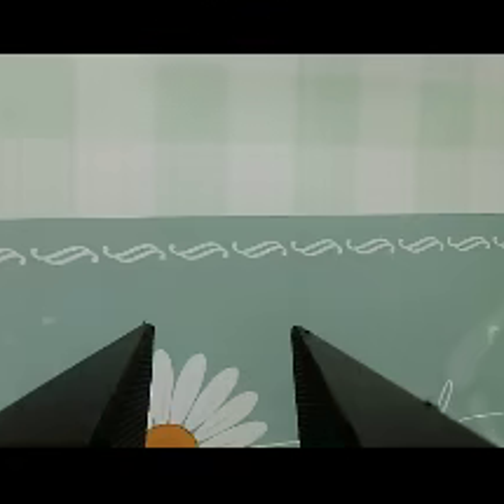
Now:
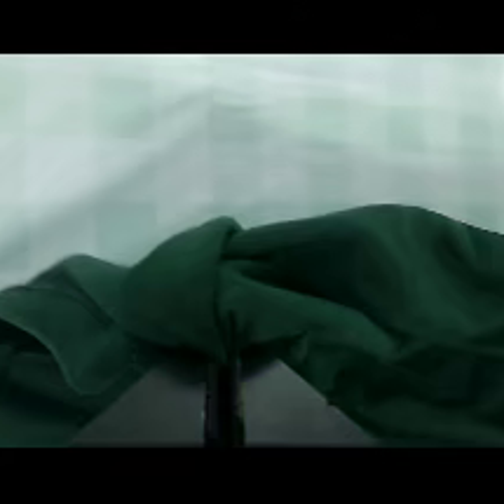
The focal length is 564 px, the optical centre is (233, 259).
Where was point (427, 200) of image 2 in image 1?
out of view
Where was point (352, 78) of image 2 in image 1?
out of view
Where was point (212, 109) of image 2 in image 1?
out of view
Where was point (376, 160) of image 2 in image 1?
out of view
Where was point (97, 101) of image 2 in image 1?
out of view
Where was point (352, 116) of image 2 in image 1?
out of view
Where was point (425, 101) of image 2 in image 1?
out of view
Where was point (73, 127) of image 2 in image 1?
out of view
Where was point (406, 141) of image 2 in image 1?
out of view
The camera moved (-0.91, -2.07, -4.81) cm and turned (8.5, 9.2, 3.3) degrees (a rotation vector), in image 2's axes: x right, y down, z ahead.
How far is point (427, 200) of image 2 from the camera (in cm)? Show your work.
Same point in image 1: out of view, so can't triangulate
Depth ≈ 45.3 cm
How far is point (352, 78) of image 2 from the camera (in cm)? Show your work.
Same point in image 1: out of view, so can't triangulate
Depth ≈ 43.2 cm
